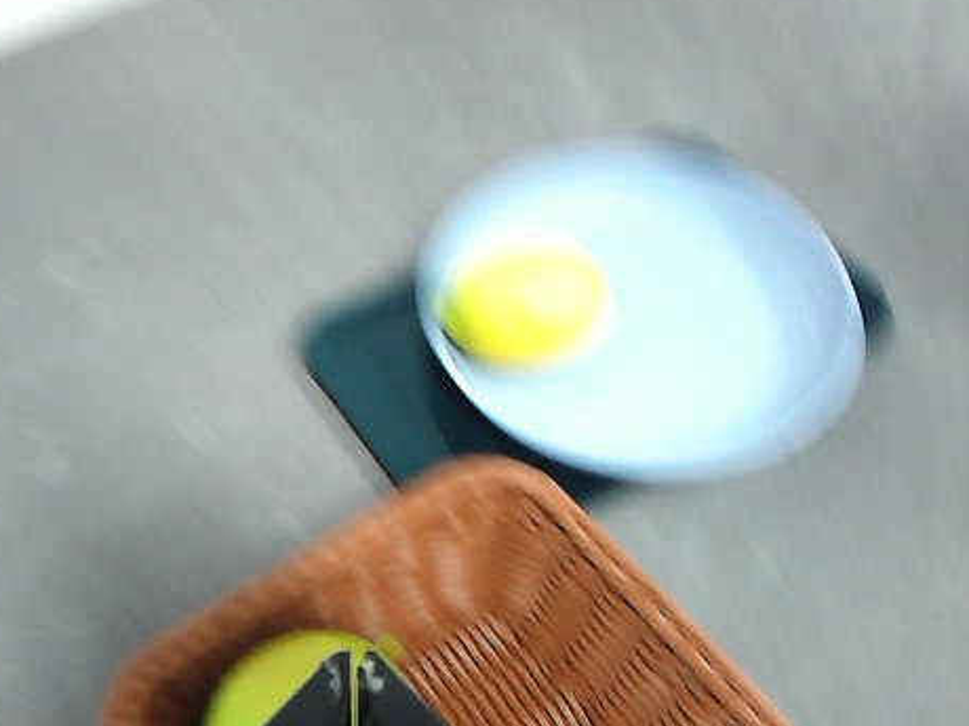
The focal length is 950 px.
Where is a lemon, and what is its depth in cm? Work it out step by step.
Location: (527, 301)
Opposite edges: (437, 307), (607, 307)
Span in the image = 607 - 437 = 170 px
Actual span ≈ 8.1 cm
Depth = focal length * actual span / span in the image = 950 * 8.1 / 170 = 45.3 cm
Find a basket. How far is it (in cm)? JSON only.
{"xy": [614, 680], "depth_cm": 36.0}
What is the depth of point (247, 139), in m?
0.602
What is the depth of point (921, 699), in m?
0.386
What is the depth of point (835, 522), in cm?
43.2
